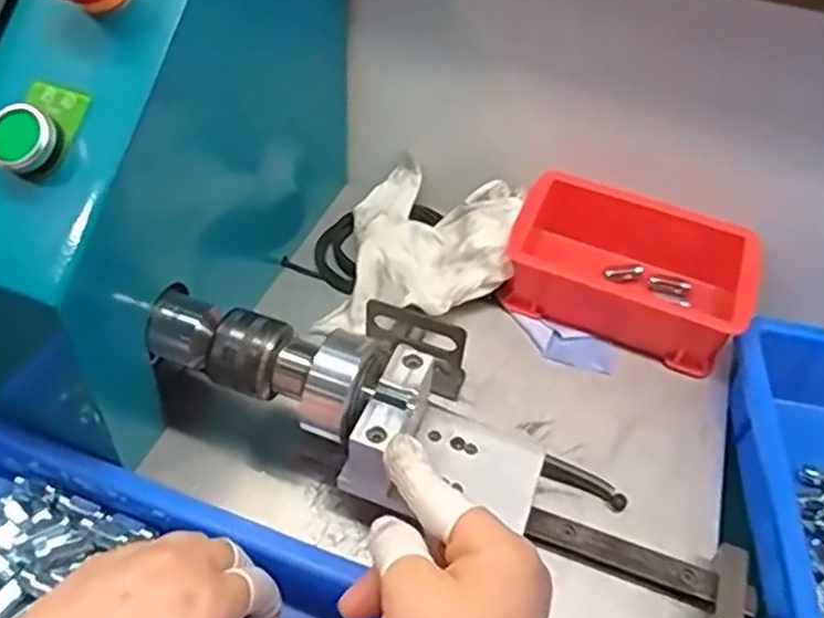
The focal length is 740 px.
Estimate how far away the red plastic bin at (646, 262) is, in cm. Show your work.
Endpoints: (510, 234), (754, 314)
Actual size ≈ 17.2 cm
Apparent size = √((754 - 510)² + (314 - 234)²) = 257 px
Depth = focal length × actual size / apparent size = 740 × 17.2 / 257 = 49.5 cm
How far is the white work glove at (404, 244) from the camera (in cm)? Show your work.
Endpoints: (311, 330), (523, 193)
Actual size ≈ 17.6 cm
Apparent size = √((523 - 311)² + (330 - 193)²) = 252 px
Depth = focal length × actual size / apparent size = 740 × 17.6 / 252 = 51.7 cm
